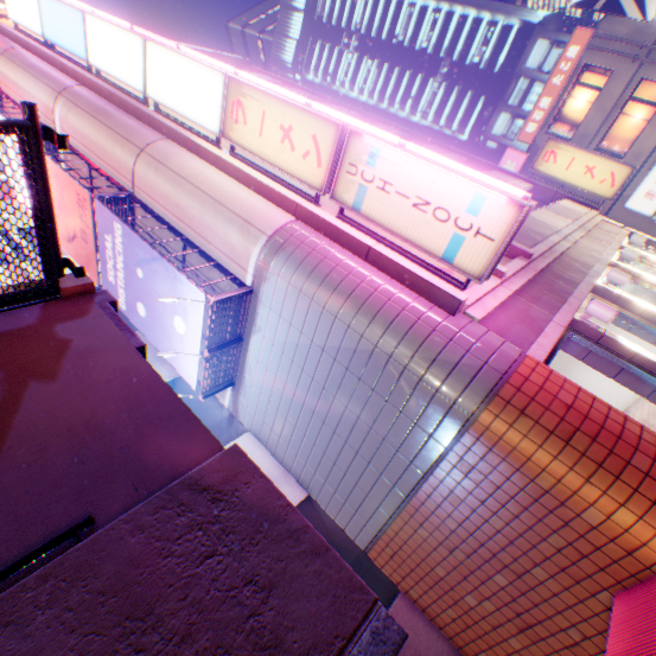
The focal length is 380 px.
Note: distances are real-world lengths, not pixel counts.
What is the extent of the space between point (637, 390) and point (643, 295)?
18.9ft

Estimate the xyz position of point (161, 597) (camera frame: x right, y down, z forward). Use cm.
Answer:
(-68, 110, 150)

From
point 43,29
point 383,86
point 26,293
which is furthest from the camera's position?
point 383,86

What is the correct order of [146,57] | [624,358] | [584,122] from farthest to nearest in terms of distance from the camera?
[584,122], [146,57], [624,358]

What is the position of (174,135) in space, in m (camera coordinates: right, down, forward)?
(-3.64, -4.55, 8.88)

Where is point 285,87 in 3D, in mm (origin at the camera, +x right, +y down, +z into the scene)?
(-2688, -14789, 23498)

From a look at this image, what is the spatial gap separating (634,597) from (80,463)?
586 cm

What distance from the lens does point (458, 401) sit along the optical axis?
5367 millimetres

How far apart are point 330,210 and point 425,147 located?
39.0 ft

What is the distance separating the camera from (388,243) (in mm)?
7301

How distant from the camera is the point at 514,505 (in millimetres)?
5282

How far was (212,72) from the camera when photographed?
28.3 ft

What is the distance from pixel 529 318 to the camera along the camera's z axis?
6.82m

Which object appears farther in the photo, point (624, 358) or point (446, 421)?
point (624, 358)

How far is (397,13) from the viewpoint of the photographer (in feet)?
177

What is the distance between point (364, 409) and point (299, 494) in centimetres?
317

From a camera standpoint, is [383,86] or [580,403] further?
[383,86]

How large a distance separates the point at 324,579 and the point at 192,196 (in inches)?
309

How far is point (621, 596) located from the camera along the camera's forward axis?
4.64m

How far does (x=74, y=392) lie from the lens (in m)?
2.24

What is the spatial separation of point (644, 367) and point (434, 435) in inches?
168

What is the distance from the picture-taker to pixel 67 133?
10.5 meters

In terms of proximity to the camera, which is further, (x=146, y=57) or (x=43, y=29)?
(x=43, y=29)
